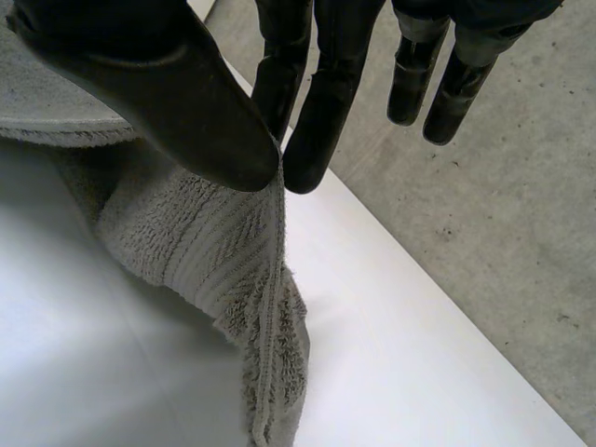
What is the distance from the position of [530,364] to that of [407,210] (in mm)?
308

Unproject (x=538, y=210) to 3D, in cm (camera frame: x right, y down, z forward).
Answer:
(37.2, -1.5, 55.5)

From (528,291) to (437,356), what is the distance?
8.70 inches

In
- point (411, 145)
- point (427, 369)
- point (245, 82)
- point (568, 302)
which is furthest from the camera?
point (245, 82)

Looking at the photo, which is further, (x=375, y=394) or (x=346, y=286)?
(x=346, y=286)

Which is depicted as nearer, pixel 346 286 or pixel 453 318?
pixel 346 286

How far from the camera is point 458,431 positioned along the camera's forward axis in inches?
14.73

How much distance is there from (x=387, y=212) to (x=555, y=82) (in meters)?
0.322

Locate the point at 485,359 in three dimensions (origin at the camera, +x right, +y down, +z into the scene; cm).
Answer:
(28.0, 20.5, 53.4)

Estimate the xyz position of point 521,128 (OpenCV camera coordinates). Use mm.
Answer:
(351, -144, 565)

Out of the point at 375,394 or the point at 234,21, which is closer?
the point at 375,394

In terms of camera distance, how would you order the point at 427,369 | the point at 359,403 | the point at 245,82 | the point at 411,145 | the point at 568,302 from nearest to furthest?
the point at 359,403
the point at 427,369
the point at 568,302
the point at 411,145
the point at 245,82

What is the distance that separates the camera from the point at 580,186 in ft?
1.724

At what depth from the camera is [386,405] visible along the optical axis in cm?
33.5

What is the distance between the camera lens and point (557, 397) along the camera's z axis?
1.795ft

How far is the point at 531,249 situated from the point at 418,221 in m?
0.177

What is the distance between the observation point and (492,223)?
1.937 feet

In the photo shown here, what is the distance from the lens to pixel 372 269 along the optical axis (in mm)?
525

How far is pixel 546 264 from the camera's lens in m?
0.551

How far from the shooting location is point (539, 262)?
55.6 cm

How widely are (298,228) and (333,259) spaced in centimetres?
6.1

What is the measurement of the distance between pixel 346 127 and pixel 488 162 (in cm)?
26.7

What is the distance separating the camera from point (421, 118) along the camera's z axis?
0.647 metres
